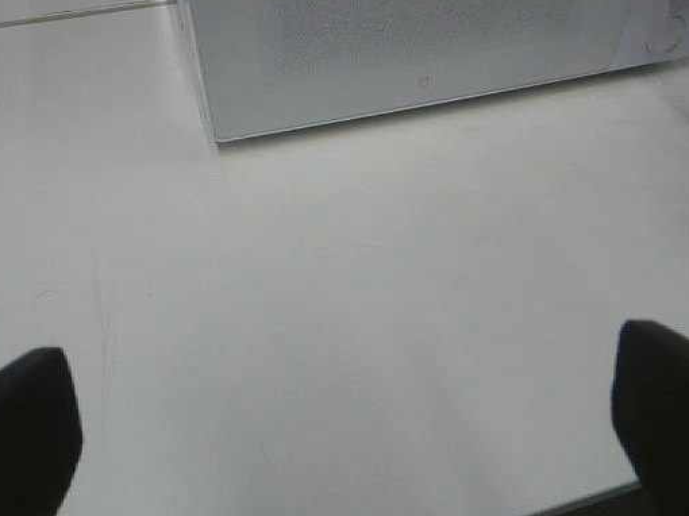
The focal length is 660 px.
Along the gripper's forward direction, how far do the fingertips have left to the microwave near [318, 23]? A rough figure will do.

37 centimetres

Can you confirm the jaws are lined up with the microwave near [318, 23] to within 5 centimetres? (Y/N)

Y

